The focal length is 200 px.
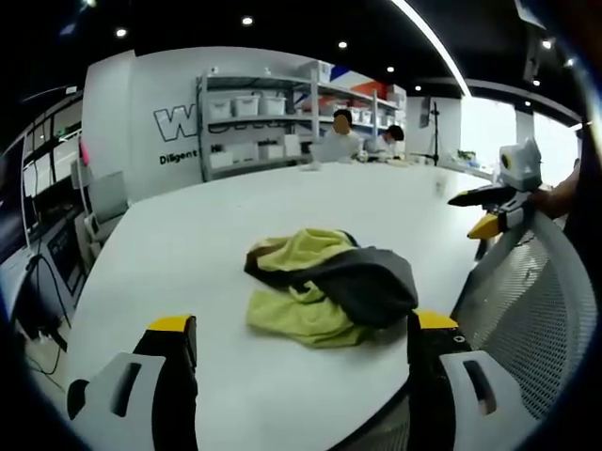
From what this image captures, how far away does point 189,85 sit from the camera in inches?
74.01

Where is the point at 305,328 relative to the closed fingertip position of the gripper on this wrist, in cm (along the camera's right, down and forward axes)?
(0.3, 6.1, 7.1)

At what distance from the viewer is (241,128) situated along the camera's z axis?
2.581 meters

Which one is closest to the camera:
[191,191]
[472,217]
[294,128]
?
[472,217]

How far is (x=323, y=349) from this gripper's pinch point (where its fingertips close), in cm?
10.5

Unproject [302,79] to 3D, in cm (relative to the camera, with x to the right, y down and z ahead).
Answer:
(-3.2, -199.3, 220.4)

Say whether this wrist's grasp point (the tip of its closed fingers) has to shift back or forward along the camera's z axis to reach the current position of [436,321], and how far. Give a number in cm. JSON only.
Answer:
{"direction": "back", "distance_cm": 4.4}

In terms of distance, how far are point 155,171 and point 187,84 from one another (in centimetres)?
127.6

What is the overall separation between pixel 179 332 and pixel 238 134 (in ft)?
9.857

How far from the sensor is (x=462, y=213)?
1.687 feet

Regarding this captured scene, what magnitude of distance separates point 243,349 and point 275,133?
323.8 centimetres

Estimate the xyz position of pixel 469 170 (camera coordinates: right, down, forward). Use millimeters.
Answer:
(2642, -874, 2293)

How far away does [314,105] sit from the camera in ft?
7.962

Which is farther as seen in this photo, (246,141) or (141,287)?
(246,141)

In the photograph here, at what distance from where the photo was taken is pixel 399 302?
0.595 feet

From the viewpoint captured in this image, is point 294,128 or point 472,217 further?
point 294,128

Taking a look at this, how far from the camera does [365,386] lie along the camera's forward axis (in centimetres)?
13.7

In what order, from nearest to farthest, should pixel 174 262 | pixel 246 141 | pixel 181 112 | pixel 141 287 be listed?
pixel 141 287
pixel 174 262
pixel 181 112
pixel 246 141

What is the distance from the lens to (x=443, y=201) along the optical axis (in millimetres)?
624

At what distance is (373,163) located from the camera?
4.915 ft

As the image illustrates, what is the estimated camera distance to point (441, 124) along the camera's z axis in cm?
401.7

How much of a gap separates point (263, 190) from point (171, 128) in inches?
89.45

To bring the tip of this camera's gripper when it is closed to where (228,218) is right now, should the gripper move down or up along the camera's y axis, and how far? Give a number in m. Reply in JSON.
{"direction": "up", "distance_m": 0.069}

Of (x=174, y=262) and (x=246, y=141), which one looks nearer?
(x=174, y=262)

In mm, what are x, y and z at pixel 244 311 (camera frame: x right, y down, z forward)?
(-79, 113, 235)

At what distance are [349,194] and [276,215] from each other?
297 millimetres

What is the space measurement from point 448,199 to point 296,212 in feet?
2.019
